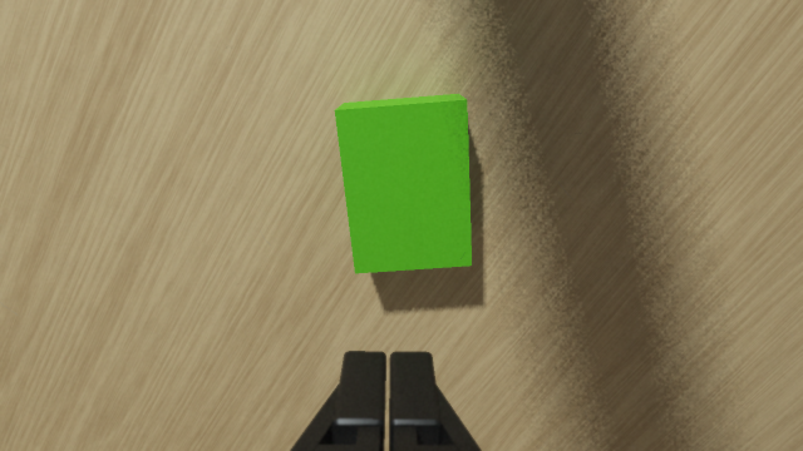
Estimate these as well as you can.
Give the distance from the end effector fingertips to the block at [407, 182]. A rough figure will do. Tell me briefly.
99 mm, roughly.
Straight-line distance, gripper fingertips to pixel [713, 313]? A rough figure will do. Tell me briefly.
About 213 mm from pixel [713, 313].
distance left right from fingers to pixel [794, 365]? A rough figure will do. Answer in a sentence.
That's 212 mm to the right.
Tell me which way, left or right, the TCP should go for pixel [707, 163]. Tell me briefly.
Right, no doubt.
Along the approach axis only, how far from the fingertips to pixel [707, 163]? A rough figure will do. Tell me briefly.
Around 123 mm forward.
